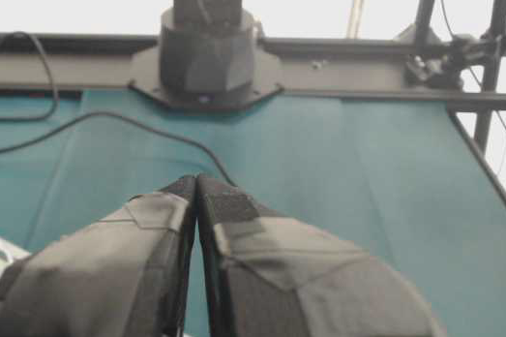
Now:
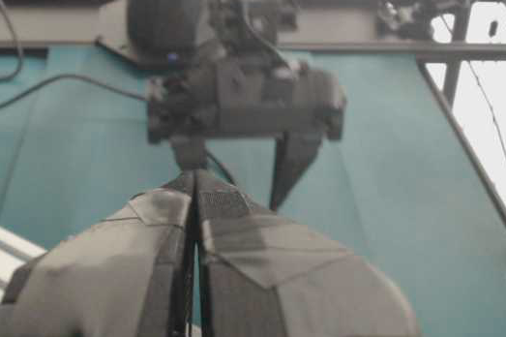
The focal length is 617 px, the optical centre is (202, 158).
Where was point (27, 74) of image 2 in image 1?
[61, 114]
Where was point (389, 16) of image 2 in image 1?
[418, 68]
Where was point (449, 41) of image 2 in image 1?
[479, 91]
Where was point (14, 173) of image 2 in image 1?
[45, 205]
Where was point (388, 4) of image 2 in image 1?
[416, 57]
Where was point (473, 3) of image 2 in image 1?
[502, 56]
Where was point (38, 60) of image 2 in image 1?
[72, 102]
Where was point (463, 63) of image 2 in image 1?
[494, 114]
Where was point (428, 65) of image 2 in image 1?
[458, 113]
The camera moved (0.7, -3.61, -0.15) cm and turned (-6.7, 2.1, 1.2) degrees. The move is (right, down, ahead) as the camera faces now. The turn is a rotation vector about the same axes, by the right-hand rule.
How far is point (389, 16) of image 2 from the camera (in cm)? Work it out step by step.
In image 1: (418, 68)
Lens distortion: small
Corrected for the turn = (418, 68) rotated by (6.7, -2.1, -1.2) degrees = (395, -10)
Disparity in y = -10 - 16 = -26 px
Pixels from centre = -10 - 158 = -168 px
Depth = (focal length · move down - pixels from centre · move ahead) / disparity = (617 · (-3.61) - (-168) · (-0.15)) / (-26) = (-2227.37 - 25.2) / (-26) = -2252.57 / (-26) = 86.6 cm
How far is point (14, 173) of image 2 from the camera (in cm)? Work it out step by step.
In image 1: (45, 205)
Lens distortion: small
Corrected for the turn = (45, 205) rotated by (6.7, -2.1, -1.2) degrees = (21, 136)
Disparity in y = 136 - 173 = -37 px
Pixels from centre = 136 - 158 = -22 px
Depth = (focal length · move down - pixels from centre · move ahead) / disparity = (617 · (-3.61) - (-22) · (-0.15)) / (-37) = (-2227.37 - 3.3) / (-37) = -2230.67 / (-37) = 60.3 cm
